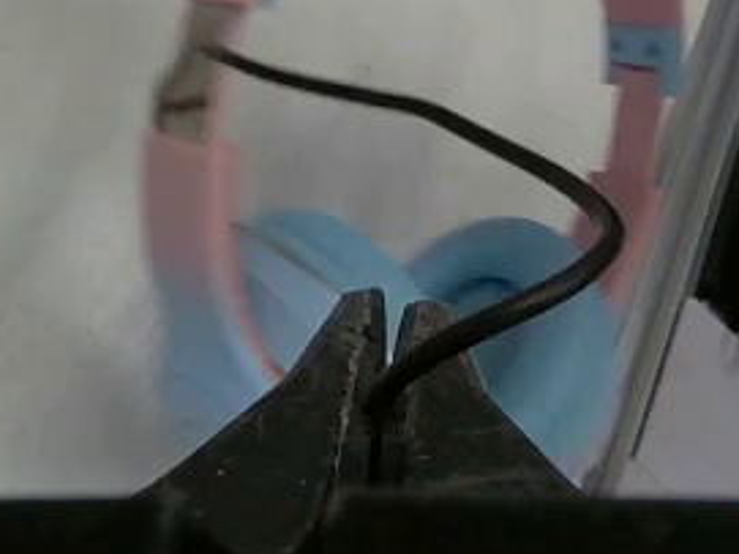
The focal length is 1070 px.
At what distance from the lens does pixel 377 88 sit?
0.440m

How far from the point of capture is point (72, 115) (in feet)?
1.193

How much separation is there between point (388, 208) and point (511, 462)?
1.151ft

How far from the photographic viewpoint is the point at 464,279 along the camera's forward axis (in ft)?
1.086

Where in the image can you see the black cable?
[448,118]

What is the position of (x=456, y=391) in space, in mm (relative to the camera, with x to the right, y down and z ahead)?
(9, 11, 108)

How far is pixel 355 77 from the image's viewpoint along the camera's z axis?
0.434 metres

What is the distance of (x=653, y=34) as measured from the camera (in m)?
0.311

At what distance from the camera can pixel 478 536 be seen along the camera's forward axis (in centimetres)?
3.5

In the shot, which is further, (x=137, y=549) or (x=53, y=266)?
(x=53, y=266)

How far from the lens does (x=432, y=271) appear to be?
0.329 meters

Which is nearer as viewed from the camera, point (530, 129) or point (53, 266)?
point (53, 266)

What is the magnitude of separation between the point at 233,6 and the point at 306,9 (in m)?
0.212

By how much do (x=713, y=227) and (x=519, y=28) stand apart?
5.96 inches

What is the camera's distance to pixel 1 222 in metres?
0.347

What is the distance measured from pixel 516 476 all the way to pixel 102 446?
293 millimetres

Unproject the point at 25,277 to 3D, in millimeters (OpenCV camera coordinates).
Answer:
(-109, 0, 350)

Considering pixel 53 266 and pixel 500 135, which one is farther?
pixel 500 135
